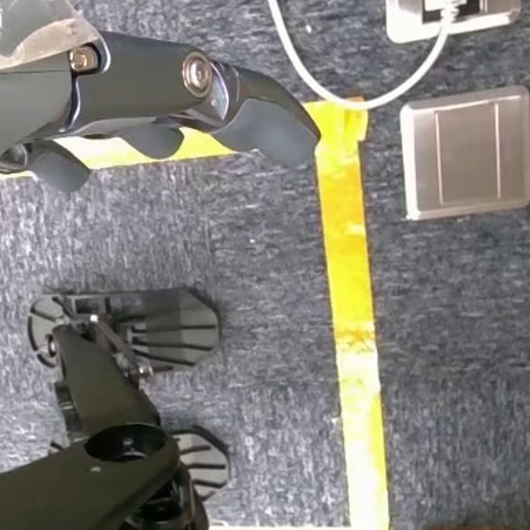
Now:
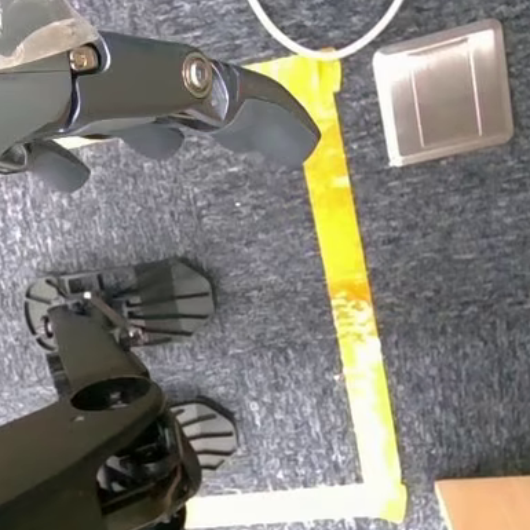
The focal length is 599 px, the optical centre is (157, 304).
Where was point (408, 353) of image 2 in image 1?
[407, 403]
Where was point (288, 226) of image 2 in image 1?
[300, 267]
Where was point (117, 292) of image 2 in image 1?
[123, 317]
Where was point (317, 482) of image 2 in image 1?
[304, 521]
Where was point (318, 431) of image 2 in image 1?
[311, 471]
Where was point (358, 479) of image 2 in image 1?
[346, 522]
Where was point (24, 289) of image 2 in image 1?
[29, 304]
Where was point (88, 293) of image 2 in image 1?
[95, 316]
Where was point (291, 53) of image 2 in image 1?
[319, 98]
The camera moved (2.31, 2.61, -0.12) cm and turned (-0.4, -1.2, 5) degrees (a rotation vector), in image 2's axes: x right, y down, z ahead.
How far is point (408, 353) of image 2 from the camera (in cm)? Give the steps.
Same point in image 1: (407, 403)
Lens distortion: small
Without the rotation = (407, 403) rotated by (0.4, 1.2, -5) degrees = (429, 377)
Shift in y = 377 − 353 = 24 px
Pixels from centre = 377 − 304 = 73 px
Depth = (focal length × move down − pixels from centre × move ahead) / shift = (599 × 2.61 − 73 × (-0.12)) / 24 = (1563.39 − (-8.76)) / 24 = 1572.15 / 24 = 65.5 cm
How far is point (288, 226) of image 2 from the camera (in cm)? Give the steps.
Same point in image 1: (300, 267)
Lens distortion: small
Without the rotation = (300, 267) rotated by (0.4, 1.2, -5) degrees = (309, 250)
Shift in y = 250 − 226 = 24 px
Pixels from centre = 250 − 304 = -54 px
Depth = (focal length × move down − pixels from centre × move ahead) / shift = (599 × 2.61 − (-54) × (-0.12)) / 24 = (1563.39 − 6.48) / 24 = 1556.91 / 24 = 64.9 cm
